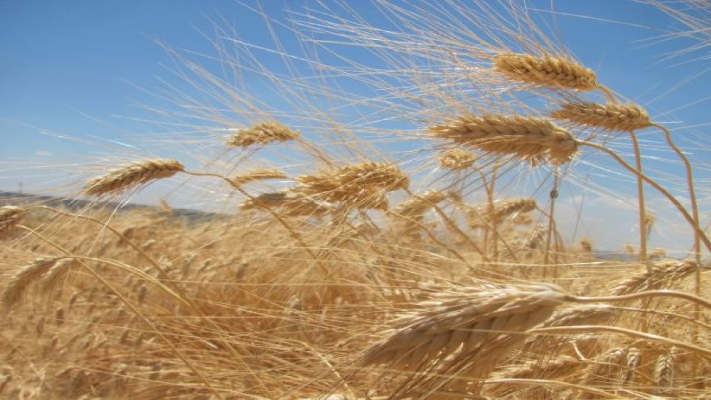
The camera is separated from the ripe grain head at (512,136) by 311mm.
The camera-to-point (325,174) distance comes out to 411mm.
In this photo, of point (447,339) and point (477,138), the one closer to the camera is point (447,339).
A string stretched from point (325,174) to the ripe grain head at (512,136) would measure 131mm.
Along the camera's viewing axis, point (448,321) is 224mm out.
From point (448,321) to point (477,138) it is 114mm.
